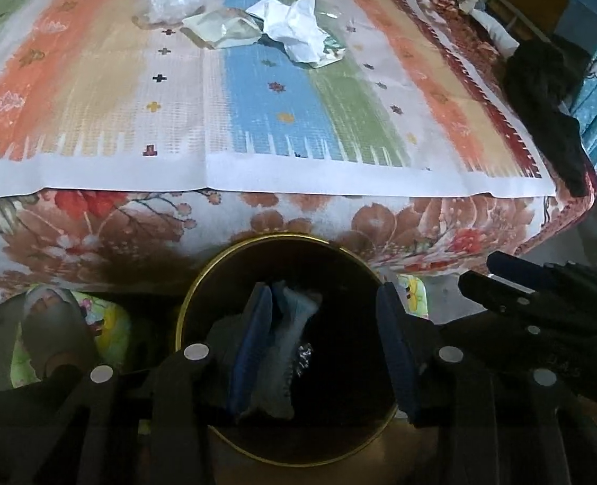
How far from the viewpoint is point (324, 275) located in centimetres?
40.9

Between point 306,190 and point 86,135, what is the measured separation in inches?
9.05

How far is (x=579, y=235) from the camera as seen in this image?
1.75m

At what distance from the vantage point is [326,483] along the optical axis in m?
0.27

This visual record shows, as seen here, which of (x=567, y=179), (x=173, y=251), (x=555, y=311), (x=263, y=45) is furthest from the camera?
(x=567, y=179)

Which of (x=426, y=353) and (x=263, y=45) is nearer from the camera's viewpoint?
(x=426, y=353)

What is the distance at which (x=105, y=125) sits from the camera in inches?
10.37

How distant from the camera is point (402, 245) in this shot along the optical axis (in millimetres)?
438

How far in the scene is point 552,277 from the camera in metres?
0.17

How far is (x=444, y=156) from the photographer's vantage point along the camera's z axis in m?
0.43

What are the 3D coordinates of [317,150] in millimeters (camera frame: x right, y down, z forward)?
(19, -98, 339)

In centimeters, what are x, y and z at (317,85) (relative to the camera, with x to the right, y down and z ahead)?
(2.3, -21.0, 40.1)

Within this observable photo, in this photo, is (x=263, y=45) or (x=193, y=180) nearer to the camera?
(x=193, y=180)

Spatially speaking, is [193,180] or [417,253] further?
[417,253]

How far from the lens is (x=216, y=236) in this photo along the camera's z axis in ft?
1.04

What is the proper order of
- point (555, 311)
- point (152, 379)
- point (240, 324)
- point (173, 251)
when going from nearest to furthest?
point (152, 379) → point (240, 324) → point (555, 311) → point (173, 251)

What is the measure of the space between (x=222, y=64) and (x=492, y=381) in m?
0.41

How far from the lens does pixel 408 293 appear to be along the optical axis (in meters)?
0.69

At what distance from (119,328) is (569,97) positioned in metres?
1.35

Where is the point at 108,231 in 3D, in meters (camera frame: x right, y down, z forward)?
(-0.177, -0.006, 0.266)

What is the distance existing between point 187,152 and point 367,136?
22.0cm

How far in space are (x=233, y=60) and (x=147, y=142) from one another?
17.9 cm

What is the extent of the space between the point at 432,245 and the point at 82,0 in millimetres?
702
